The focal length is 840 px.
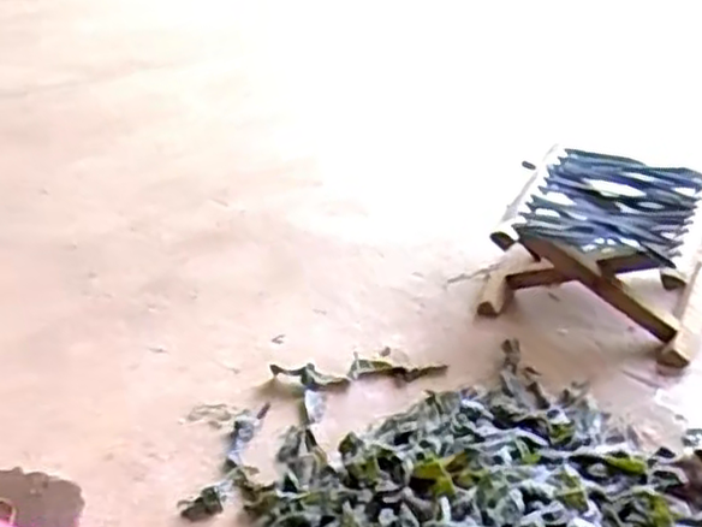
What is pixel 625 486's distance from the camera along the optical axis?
0.789 m

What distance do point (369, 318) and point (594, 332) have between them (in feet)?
0.931

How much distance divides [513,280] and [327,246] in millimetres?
264

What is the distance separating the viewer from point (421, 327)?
1.088 m

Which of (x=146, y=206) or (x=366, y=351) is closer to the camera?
(x=366, y=351)

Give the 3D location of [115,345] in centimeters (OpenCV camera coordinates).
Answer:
(-30.4, 10.6, 107.8)

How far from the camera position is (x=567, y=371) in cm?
101.3

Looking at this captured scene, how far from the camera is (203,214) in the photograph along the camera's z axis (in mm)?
1327

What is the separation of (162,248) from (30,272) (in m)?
0.191

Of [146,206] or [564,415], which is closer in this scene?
[564,415]

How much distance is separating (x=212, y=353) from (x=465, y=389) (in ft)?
1.041

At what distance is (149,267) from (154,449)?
0.349m

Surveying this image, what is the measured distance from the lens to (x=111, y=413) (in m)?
0.999

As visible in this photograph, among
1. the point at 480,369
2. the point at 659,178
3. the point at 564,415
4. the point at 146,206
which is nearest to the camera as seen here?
the point at 564,415

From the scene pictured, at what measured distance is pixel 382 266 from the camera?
1.146 m

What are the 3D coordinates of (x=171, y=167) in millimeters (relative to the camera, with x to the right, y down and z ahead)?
(-301, -160, 1401)

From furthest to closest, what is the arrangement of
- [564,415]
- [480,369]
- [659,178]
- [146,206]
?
[146,206]
[659,178]
[480,369]
[564,415]

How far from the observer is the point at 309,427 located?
0.921 meters

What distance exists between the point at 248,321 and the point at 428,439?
34.9 cm

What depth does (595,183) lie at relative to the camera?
1099 millimetres

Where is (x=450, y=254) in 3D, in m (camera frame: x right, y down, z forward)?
(0.147, -0.013, 1.255)

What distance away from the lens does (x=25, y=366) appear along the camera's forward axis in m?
1.052

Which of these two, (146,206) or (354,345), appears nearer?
(354,345)
